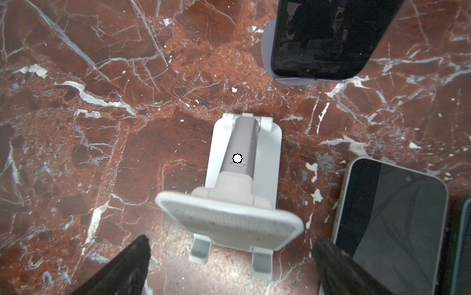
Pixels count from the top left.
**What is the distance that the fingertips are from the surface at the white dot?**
~4.7 cm

